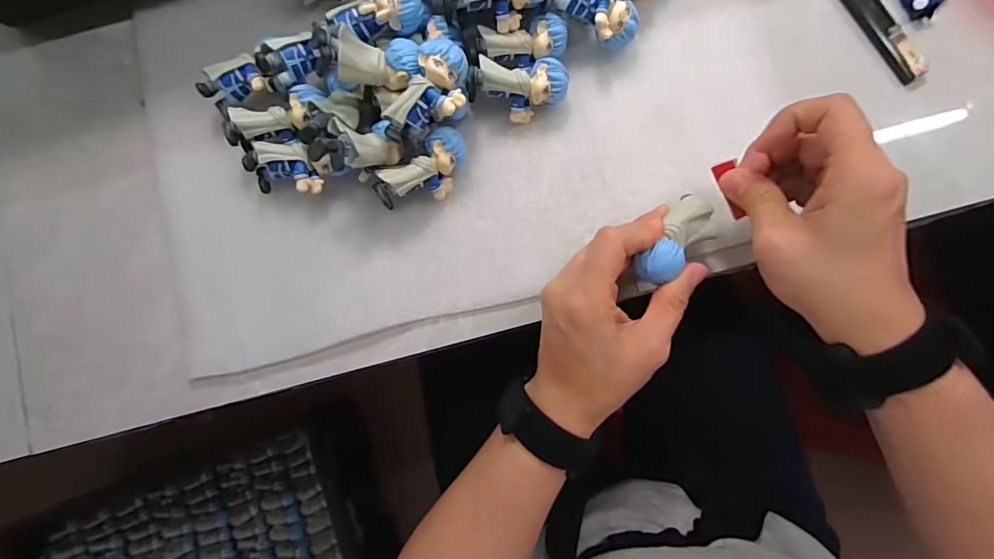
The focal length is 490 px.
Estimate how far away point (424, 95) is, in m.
0.268
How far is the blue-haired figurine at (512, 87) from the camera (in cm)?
30.6
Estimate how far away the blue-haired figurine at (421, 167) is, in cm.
30.1
